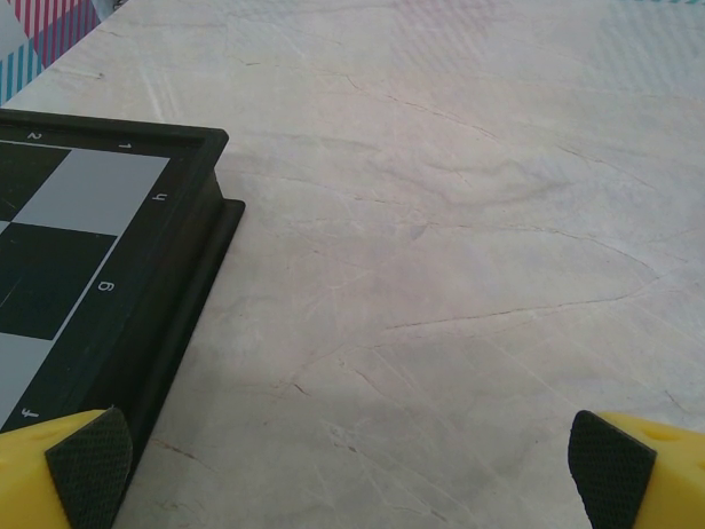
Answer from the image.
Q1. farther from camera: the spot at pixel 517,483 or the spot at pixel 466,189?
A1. The spot at pixel 466,189

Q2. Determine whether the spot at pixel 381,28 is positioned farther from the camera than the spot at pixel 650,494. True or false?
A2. True

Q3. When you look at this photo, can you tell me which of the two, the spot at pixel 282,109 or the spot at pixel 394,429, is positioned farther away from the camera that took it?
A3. The spot at pixel 282,109

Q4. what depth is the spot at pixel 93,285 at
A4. 13.4 cm

